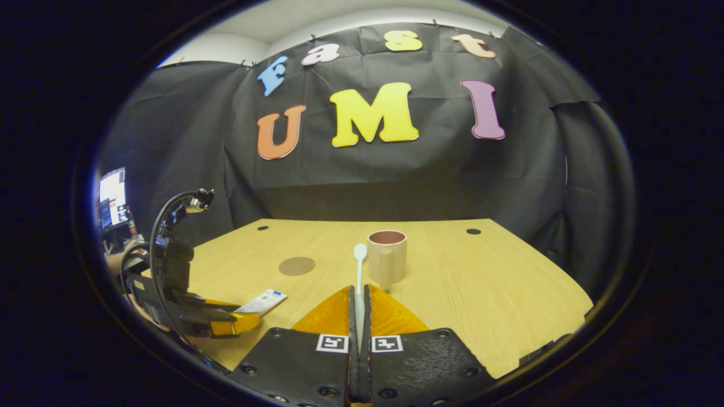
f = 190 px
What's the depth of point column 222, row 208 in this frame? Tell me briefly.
Around 77.2 cm.
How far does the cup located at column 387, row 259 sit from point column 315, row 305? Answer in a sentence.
I'd say 15.9 cm.
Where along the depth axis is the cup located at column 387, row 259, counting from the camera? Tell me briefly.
Depth: 28.9 cm.
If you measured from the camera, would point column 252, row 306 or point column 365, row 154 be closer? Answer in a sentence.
Point column 252, row 306 is the nearer one.
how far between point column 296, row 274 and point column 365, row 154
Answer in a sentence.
I get 55.0 cm.
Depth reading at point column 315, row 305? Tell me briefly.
Maybe 26.7 cm.
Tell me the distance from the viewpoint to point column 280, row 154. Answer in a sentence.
Point column 280, row 154 sits about 76.5 cm away.
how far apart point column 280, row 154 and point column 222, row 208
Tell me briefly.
Approximately 48.3 cm.
